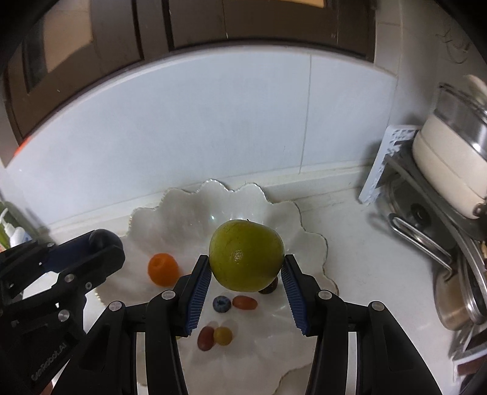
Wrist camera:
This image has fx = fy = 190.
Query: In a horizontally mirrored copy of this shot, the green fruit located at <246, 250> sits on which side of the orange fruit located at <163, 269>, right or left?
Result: left
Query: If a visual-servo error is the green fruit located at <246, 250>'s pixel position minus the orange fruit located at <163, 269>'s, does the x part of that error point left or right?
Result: right
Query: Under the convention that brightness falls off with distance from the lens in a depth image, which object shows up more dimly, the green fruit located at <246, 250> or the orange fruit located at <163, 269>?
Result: the orange fruit
